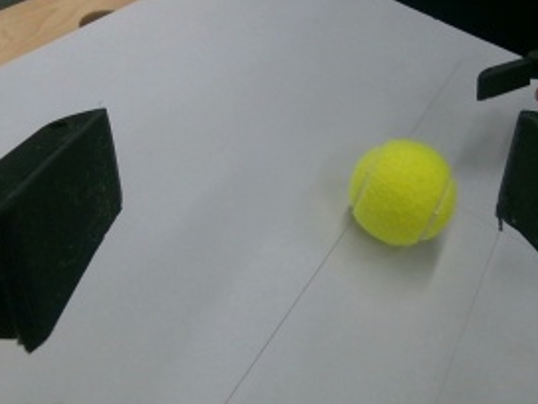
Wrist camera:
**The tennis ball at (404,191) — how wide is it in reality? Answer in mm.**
64 mm

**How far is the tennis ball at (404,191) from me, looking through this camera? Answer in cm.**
24.8 cm

